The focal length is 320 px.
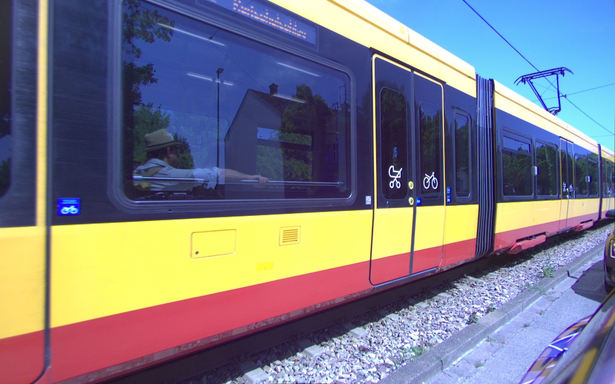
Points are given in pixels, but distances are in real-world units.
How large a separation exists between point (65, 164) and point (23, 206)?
431mm

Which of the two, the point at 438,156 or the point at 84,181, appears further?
the point at 438,156

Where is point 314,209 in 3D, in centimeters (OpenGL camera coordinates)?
(9, -17, -266)

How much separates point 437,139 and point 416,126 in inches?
20.1

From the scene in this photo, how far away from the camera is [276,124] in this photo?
4444mm

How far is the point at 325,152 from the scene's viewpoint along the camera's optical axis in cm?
297

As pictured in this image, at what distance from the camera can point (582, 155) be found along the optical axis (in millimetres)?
9782

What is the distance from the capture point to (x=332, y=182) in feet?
9.58

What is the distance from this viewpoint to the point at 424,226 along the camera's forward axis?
3.87 m

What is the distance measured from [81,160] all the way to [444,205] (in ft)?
12.9

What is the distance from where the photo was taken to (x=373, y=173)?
10.6ft

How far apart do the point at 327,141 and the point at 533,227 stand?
603 centimetres

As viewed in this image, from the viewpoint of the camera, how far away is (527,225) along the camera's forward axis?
6421 mm

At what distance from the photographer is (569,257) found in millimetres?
7063

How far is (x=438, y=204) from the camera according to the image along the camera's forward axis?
4055mm

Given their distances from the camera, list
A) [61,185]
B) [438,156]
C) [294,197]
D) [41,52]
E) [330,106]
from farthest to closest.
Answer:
[438,156], [330,106], [294,197], [61,185], [41,52]

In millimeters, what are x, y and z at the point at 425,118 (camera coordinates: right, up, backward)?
(1647, 905, -4290)

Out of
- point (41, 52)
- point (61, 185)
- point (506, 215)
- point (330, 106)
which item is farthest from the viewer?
point (506, 215)

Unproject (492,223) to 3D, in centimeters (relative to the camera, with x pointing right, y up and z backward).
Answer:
(322, -58, -542)

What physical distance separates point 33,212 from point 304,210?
1.71 meters

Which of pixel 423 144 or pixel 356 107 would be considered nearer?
pixel 356 107

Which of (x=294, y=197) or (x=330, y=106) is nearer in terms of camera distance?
(x=294, y=197)

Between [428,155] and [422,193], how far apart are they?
23.0 inches
